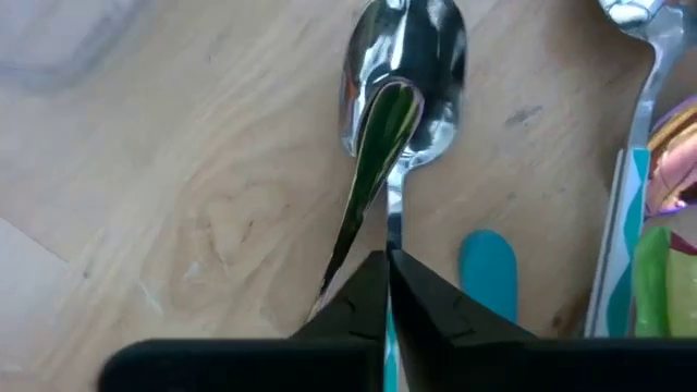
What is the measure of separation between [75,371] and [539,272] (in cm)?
17.0

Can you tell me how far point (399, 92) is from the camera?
9.4 cm

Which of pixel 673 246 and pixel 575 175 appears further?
pixel 575 175

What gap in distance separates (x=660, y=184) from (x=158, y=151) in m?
0.157

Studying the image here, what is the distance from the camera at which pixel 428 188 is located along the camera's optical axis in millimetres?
118

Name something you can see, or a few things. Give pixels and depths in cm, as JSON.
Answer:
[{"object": "metal spoon", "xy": [404, 72], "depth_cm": 9.5}]

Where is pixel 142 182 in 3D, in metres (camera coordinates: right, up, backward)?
(-0.067, 0.006, -0.112)

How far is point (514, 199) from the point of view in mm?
121

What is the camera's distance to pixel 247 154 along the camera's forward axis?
113 mm

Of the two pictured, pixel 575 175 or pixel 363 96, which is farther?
pixel 575 175

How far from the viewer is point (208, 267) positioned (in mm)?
120

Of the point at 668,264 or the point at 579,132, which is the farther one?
the point at 579,132

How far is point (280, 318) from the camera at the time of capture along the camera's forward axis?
0.125 metres

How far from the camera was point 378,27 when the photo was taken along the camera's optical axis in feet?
0.308

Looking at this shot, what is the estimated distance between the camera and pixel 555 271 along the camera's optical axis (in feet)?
0.417

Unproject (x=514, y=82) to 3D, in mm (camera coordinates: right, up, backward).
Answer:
(52, 38, -112)

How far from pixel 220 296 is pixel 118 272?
3.5 centimetres

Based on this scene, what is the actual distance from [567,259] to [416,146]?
0.074m
